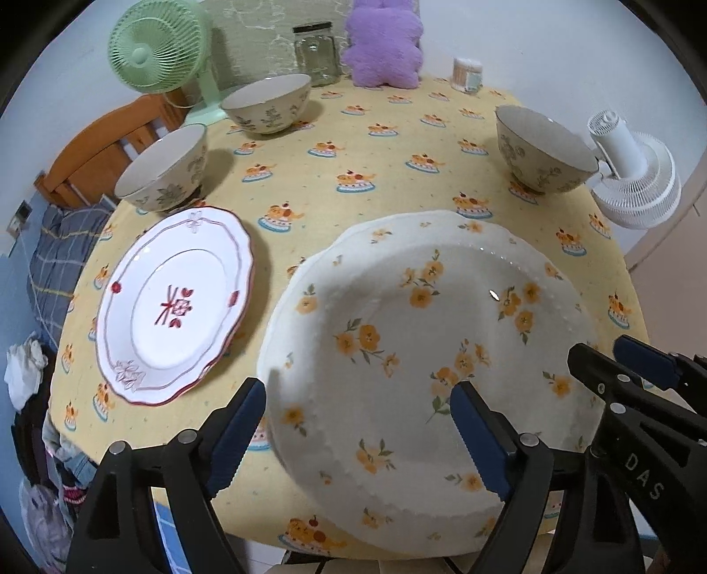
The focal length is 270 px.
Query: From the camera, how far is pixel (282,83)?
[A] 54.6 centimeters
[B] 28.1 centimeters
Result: [B] 28.1 centimeters
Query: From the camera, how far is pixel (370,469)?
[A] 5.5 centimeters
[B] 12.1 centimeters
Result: [B] 12.1 centimeters
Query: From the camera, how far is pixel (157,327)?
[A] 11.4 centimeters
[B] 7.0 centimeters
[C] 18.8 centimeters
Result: [C] 18.8 centimeters
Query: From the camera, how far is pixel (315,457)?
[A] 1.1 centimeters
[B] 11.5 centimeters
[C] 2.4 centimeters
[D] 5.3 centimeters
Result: [B] 11.5 centimeters
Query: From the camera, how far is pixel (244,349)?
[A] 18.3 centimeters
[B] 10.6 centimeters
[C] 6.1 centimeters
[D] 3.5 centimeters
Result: [A] 18.3 centimeters
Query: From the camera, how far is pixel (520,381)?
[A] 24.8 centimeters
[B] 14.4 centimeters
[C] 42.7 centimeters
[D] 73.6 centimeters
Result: [B] 14.4 centimeters
